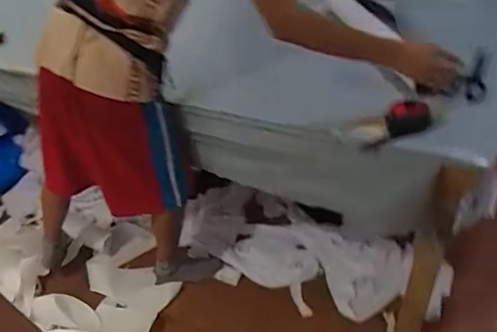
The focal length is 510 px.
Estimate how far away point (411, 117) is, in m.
1.058
